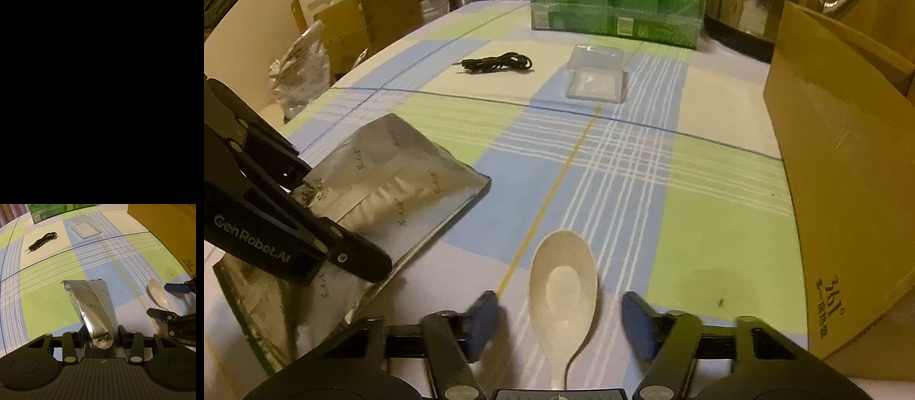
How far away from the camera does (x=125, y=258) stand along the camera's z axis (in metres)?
0.235

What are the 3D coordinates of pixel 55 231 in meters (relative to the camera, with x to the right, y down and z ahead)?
(-0.129, -0.209, 0.274)

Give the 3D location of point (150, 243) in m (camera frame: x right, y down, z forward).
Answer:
(0.143, -0.162, 0.259)

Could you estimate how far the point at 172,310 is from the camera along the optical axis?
18.9cm

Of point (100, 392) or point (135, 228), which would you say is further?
point (135, 228)

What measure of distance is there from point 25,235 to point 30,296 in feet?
0.854

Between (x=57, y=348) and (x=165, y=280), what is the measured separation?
0.830 ft

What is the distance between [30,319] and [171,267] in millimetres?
338

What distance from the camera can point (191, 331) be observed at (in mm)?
100

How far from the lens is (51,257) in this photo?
0.236m

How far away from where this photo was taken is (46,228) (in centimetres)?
28.5

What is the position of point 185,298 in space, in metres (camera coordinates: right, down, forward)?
(0.197, -0.007, 0.199)

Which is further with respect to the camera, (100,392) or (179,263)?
(179,263)

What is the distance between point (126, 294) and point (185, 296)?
0.488 feet

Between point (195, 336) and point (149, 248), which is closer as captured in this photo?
point (195, 336)

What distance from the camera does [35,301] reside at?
0.196 m

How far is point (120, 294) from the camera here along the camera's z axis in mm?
202

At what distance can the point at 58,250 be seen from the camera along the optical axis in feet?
0.801

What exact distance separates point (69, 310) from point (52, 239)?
0.213 m

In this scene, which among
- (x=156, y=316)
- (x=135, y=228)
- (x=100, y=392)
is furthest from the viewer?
(x=135, y=228)

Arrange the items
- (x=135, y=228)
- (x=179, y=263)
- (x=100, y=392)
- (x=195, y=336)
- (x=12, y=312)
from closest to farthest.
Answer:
(x=100, y=392), (x=195, y=336), (x=12, y=312), (x=179, y=263), (x=135, y=228)

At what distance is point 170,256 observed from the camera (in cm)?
24.4

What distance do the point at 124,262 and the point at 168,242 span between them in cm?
16.2
